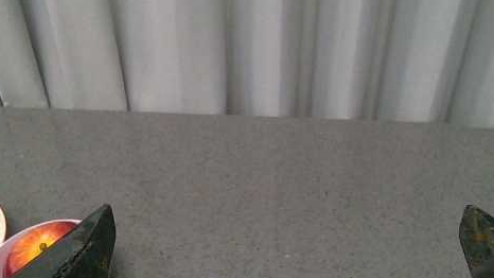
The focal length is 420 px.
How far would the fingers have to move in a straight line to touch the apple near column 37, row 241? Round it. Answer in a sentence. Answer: From the end effector fingertips to the apple near column 37, row 241 it is 0.36 meters.
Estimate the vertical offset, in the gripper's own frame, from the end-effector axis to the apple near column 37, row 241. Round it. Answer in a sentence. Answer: In the tool frame, the vertical correction needed to align with the apple near column 37, row 241 is 0.22 meters down.
